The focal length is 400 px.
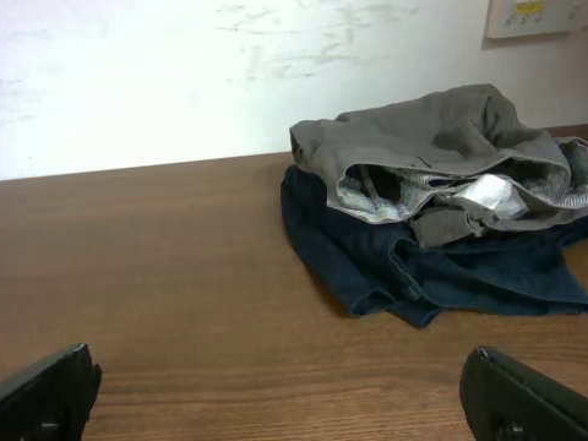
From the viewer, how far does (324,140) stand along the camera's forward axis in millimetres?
372

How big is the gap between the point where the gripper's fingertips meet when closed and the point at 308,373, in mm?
204

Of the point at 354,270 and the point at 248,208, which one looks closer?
the point at 354,270

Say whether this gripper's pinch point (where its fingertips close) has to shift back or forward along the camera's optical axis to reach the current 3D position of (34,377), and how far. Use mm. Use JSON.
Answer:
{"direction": "back", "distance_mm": 24}

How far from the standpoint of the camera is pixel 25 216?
0.505 meters

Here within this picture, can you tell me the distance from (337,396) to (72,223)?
38.6cm

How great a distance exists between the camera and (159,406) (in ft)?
0.877

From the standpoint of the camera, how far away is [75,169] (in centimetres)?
60.8

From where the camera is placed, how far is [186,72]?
54.6 centimetres

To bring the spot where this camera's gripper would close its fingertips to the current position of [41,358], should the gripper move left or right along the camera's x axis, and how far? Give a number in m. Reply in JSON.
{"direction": "left", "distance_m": 0.198}

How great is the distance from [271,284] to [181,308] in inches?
3.23

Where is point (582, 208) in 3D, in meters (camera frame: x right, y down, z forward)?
(0.234, -0.009, 0.330)

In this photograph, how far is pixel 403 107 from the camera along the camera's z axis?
1.559ft

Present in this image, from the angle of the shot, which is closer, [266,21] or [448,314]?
[448,314]

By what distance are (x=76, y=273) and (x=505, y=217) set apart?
15.93 inches

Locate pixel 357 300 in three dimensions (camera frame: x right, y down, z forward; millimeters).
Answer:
(51, 65, 323)

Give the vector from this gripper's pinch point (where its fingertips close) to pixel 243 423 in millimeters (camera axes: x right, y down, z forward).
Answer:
(-29, 96, 160)

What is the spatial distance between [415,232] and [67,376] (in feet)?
0.945

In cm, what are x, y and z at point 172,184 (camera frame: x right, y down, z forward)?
(-17.2, -5.1, 55.3)

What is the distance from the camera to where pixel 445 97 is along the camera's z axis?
45.8cm

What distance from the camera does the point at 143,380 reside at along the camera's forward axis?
0.286m

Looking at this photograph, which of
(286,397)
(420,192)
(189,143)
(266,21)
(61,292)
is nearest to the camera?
(286,397)

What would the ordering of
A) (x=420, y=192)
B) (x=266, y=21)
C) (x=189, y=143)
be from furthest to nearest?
(x=189, y=143), (x=266, y=21), (x=420, y=192)

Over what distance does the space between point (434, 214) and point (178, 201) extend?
326 mm

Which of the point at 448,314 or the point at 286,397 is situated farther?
the point at 448,314

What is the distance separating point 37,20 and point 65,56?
0.051m

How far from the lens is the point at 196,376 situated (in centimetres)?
28.6
